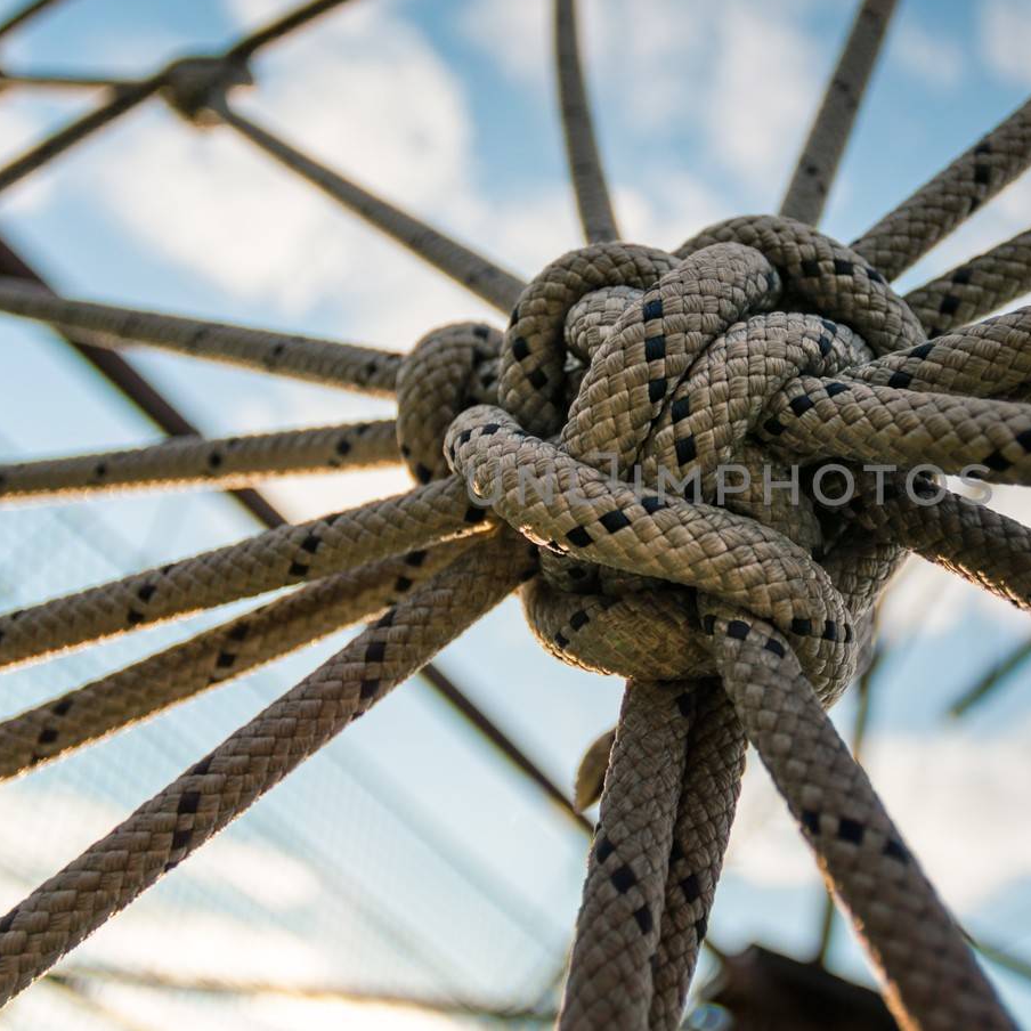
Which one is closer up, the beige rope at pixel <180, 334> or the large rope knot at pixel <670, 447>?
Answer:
The large rope knot
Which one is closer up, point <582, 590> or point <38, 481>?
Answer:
Point <582, 590>
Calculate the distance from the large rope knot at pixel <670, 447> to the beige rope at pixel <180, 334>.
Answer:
Approx. 22.4 centimetres
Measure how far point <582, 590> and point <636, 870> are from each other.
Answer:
Approx. 6.9 centimetres
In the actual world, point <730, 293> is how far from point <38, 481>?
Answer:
Approx. 24.5 centimetres
